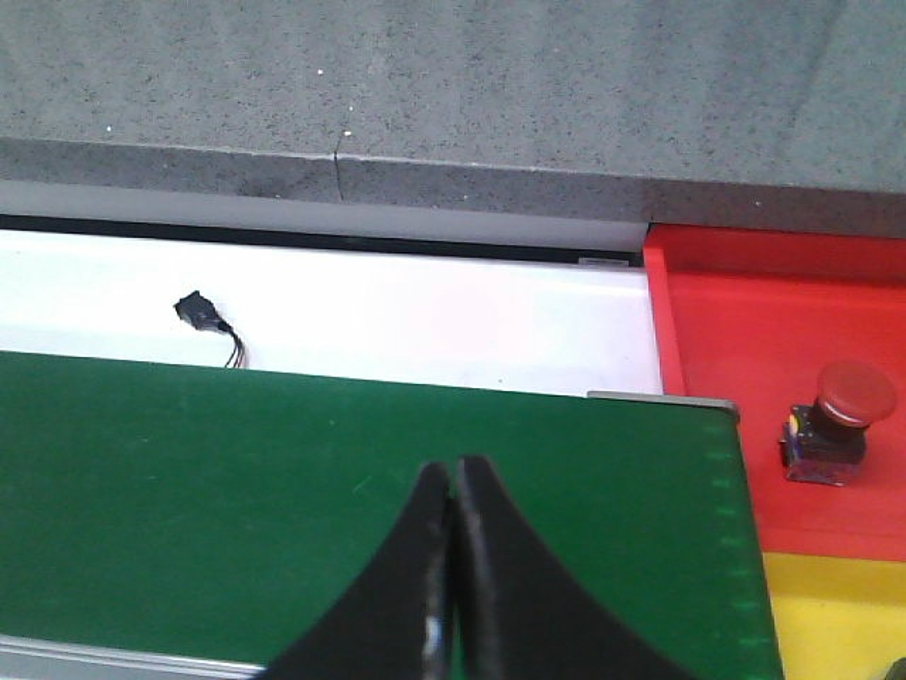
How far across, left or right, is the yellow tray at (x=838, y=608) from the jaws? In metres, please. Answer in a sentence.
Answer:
The left-right offset of the yellow tray at (x=838, y=608) with respect to the end effector is 0.197 meters to the right.
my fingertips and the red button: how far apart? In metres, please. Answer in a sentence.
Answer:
The gap from the gripper tips to the red button is around 0.315 meters.
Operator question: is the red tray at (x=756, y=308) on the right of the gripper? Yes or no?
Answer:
Yes
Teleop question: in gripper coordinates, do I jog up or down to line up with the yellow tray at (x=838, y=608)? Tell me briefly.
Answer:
Go down.
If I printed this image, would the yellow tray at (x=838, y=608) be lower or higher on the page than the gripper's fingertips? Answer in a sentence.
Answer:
In the image, the yellow tray at (x=838, y=608) appears lower than the gripper's fingertips.
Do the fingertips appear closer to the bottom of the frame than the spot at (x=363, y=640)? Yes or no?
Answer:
No.
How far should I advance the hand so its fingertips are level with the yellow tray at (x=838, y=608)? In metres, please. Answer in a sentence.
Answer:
To be level with the yellow tray at (x=838, y=608), the gripper must still advance 0.182 meters.
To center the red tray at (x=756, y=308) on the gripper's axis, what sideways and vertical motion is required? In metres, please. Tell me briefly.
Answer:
It's 0.217 meters to the right and 0.092 meters down.
